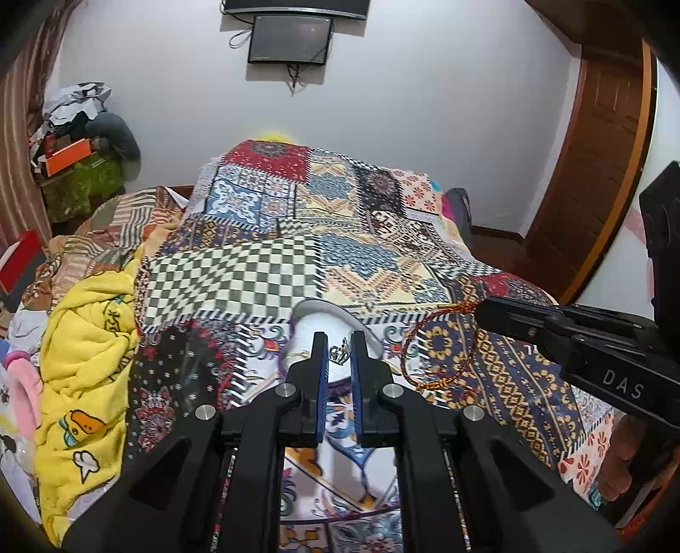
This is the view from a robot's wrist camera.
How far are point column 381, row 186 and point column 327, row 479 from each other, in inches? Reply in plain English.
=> Straight-line distance, point column 381, row 186 to point column 327, row 479: 28.8 inches.
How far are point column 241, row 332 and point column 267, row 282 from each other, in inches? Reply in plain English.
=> Straight-line distance, point column 241, row 332 to point column 267, row 282: 2.8 inches.
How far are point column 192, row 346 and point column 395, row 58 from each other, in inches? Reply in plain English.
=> Straight-line distance, point column 192, row 346 to point column 395, row 58: 61.4 inches.
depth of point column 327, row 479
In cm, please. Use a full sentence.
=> Seen from the camera, point column 327, row 479 lies at a depth of 15.6 centimetres.
